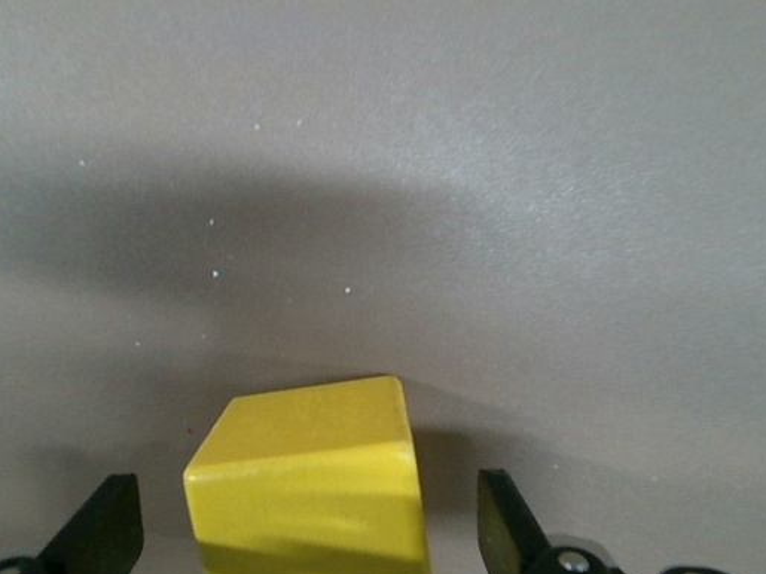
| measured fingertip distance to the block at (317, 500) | 0.044 m. |
